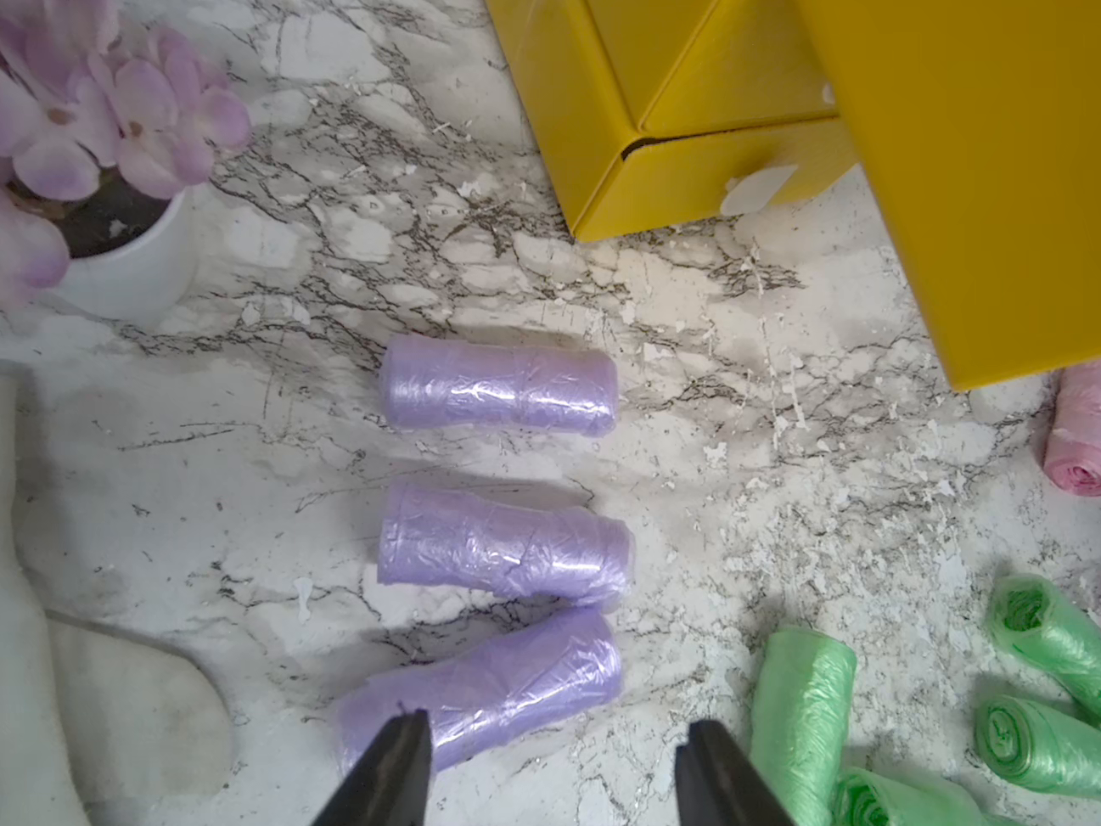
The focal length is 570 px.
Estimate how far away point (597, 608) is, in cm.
23.3
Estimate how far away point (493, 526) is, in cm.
22.0
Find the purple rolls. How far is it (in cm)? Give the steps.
Position in the image: (494, 552)
Endpoints: (381, 527), (632, 556)
Size in the image = √((632 − 381)² + (556 − 527)²) = 253 px
True size ≈ 9.8 cm
Depth = focal length × true size ÷ size in the image = 570 × 9.8 ÷ 253 = 22.1 cm
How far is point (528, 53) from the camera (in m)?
0.283
